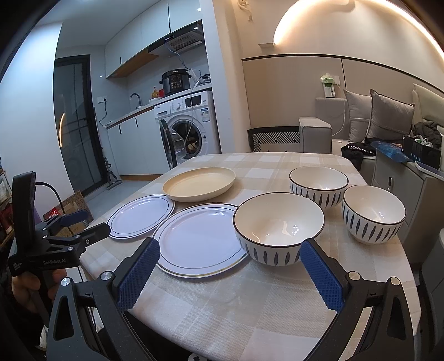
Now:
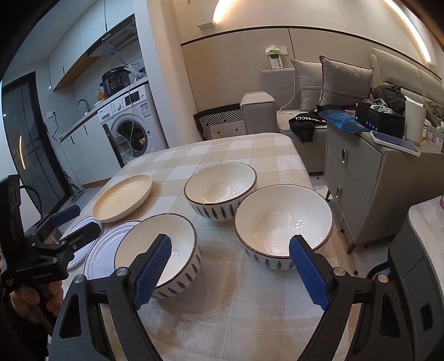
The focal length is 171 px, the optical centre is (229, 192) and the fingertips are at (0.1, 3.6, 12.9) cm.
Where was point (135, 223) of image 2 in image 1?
[223, 204]
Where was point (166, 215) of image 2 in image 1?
[284, 194]
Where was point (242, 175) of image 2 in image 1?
[331, 177]
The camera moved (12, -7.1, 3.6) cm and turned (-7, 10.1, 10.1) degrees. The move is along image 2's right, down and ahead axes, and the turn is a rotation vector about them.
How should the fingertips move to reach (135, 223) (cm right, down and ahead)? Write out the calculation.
Same point in image 1: (223, 204)
Lens distortion: too large to triangulate
Depth ≈ 30.8 cm
Right of the camera ≈ -19.4 cm
Down from the camera ≈ 6.3 cm
From the fingertips = (right, down, depth) − fingertips = (-19.4, 6.3, 30.8) − (0.1, 3.6, 12.9) = (-19.5, 2.7, 17.9) cm
Would the fingertips close on that exact spot? no
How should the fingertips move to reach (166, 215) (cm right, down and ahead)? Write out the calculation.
Same point in image 1: (284, 194)
Lens distortion: too large to triangulate
Depth ≈ 22.1 cm
Right of the camera ≈ -8.7 cm
Down from the camera ≈ 3.1 cm
From the fingertips = (right, down, depth) − fingertips = (-8.7, 3.1, 22.1) − (0.1, 3.6, 12.9) = (-8.8, -0.5, 9.2) cm
Would the fingertips close on that exact spot? no
